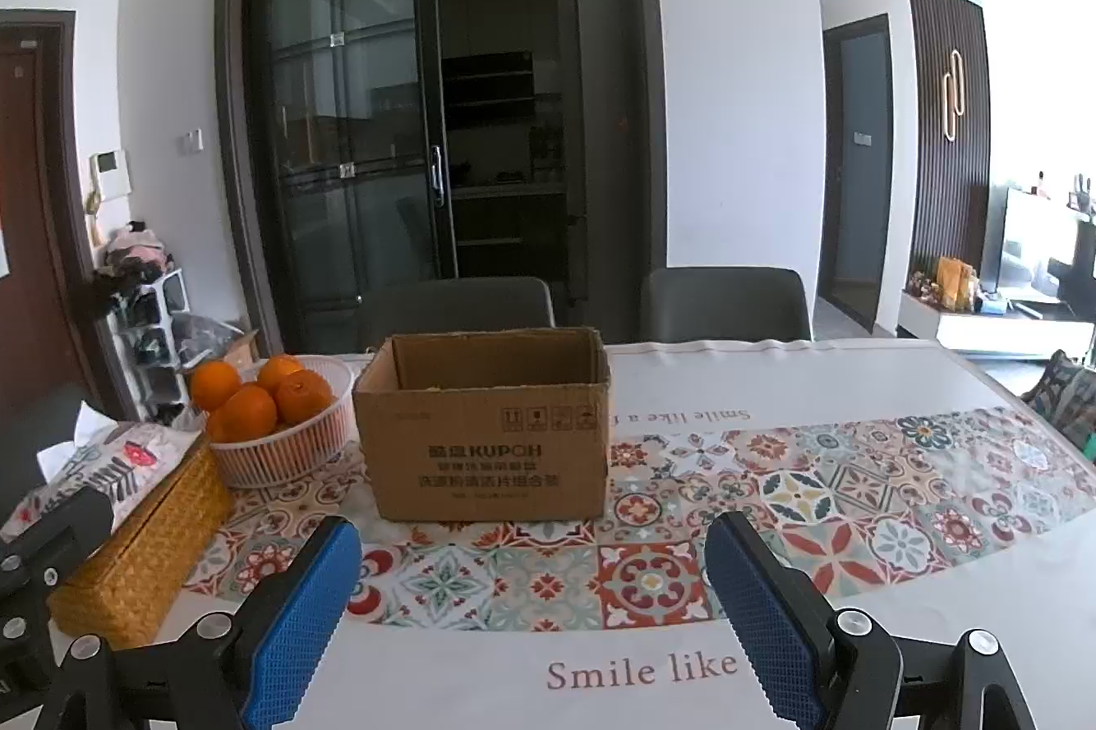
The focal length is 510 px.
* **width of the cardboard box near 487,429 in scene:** 228 mm
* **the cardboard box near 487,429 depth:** 443 mm
